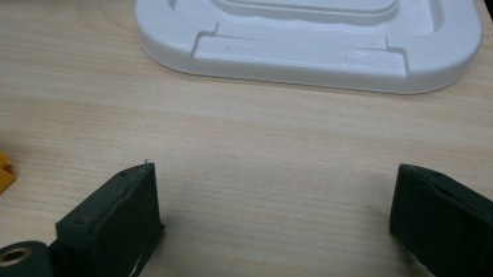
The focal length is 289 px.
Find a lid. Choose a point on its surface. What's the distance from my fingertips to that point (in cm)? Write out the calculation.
Where the fingertips would meet: pixel (271, 175), depth ≈ 11.2 cm
Lid: pixel (313, 32), depth ≈ 14.2 cm
Ahead = object depth - fingertip depth = 14.2 - 11.2 = 3.0 cm
Right of the fingertips ≈ 2.3 cm
Down from the fingertips ≈ -6.9 cm
Straight-line distance = √(ahead² + right² + down²) = √(3.0² + 2.3² + (-6.9)²) = 7.9 cm
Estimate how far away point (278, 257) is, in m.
0.10
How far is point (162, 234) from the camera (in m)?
0.10
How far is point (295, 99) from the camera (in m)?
0.13
